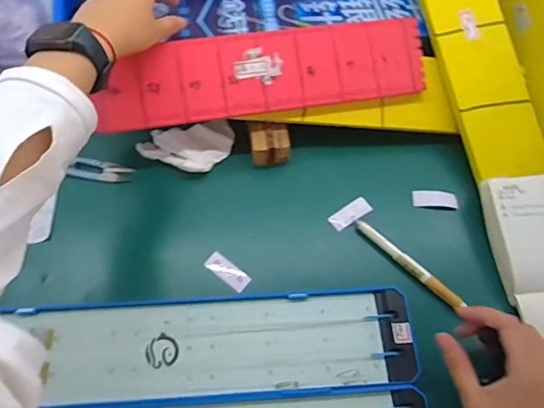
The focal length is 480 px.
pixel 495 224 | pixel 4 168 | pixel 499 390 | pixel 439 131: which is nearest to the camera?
pixel 4 168

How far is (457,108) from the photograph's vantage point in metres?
0.52

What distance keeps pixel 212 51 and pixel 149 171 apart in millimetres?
143

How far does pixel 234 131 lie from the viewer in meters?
0.54

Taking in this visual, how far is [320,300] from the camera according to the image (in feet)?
1.49

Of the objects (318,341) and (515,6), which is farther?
(515,6)

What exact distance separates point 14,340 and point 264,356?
0.24 meters

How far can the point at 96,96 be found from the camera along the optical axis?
46.3 centimetres

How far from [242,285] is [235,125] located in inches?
7.29

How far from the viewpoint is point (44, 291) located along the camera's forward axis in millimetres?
462

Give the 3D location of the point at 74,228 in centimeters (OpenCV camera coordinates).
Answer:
(-20.3, 2.5, 49.0)

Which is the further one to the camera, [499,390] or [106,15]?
[106,15]

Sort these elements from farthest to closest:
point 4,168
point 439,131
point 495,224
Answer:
point 439,131
point 495,224
point 4,168

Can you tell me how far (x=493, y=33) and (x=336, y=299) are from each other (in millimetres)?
345

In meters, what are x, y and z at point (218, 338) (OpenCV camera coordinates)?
(-0.048, 0.121, 0.434)

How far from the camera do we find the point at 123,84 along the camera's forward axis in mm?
466

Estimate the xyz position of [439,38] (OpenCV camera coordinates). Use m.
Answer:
(0.185, -0.183, 0.528)

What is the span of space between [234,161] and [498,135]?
0.950ft

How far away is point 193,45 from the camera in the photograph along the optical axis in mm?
481

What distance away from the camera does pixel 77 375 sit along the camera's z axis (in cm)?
41.6

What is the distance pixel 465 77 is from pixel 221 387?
0.41 m

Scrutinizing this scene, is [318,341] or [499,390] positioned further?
[318,341]

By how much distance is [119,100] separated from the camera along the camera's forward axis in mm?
468
